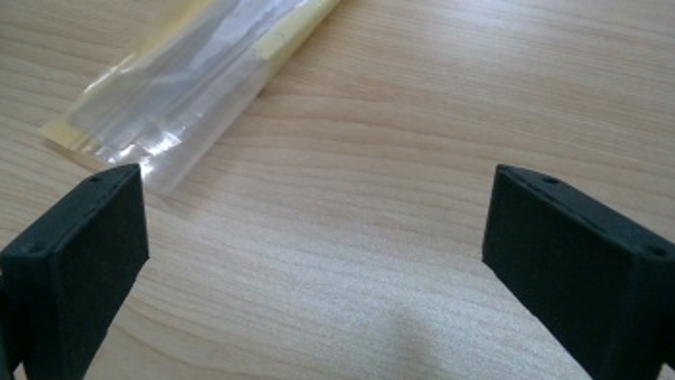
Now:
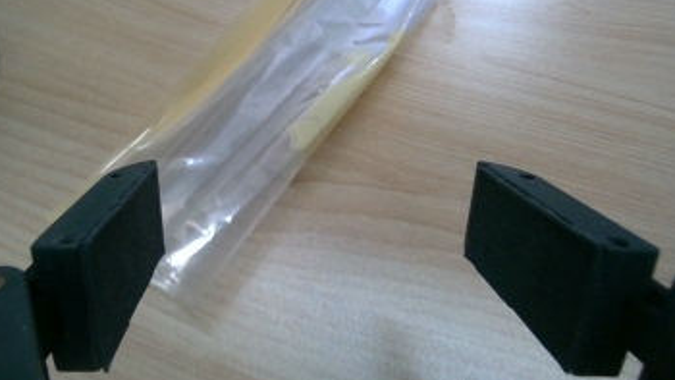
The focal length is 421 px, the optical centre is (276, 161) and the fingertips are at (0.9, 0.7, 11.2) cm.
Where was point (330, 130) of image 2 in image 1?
[295, 48]
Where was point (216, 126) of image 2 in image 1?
[192, 50]
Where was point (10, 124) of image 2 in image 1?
[4, 59]
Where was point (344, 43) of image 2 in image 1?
out of view
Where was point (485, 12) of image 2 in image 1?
out of view
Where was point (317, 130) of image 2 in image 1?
[281, 43]
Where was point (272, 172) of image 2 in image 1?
[237, 79]
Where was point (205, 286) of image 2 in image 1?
[178, 180]
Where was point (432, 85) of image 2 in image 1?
[394, 10]
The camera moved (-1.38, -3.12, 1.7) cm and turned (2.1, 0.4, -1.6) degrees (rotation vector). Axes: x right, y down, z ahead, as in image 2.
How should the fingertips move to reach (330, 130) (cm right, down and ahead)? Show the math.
In image 1: (295, 48)
Lens distortion: small
Without the rotation = (295, 48) rotated by (-2.1, -0.4, 1.6) degrees = (295, 65)
Disparity in y = 65 - 130 = -65 px
Pixels from centre = 65 - 161 = -96 px
Depth = (focal length · move down - pixels from centre · move ahead) / disparity = (421 · (-3.12) - (-96) · 1.7) / (-65) = (-1313.52 - (-163.2)) / (-65) = -1150.32 / (-65) = 17.7 cm
Right of the camera = (x - centre x) · depth / focal length = (330 - 276) · 17.7 / 421 = 2.3 cm
Down from the camera = (y - centre y) · depth / focal length = (130 - 161) · 17.7 / 421 = -1.3 cm
From the fingertips = (right, down, depth) - fingertips = (2.3, -1.3, 17.7) - (0.9, 0.7, 11.2) = (1.4, -2.0, 6.5) cm
Between the fingers? no
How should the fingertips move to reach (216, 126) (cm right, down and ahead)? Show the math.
In image 1: (192, 50)
Lens distortion: small
Without the rotation = (192, 50) rotated by (-2.1, -0.4, 1.6) degrees = (193, 64)
Disparity in y = 64 - 126 = -62 px
Pixels from centre = 64 - 161 = -97 px
Depth = (focal length · move down - pixels from centre · move ahead) / disparity = (421 · (-3.12) - (-97) · 1.7) / (-62) = (-1313.52 - (-164.9)) / (-62) = -1148.62 / (-62) = 18.5 cm
Right of the camera = (x - centre x) · depth / focal length = (216 - 276) · 18.5 / 421 = -2.6 cm
Down from the camera = (y - centre y) · depth / focal length = (126 - 161) · 18.5 / 421 = -1.5 cm
From the fingertips = (right, down, depth) - fingertips = (-2.6, -1.5, 18.5) - (0.9, 0.7, 11.2) = (-3.5, -2.2, 7.3) cm
Between the fingers? no
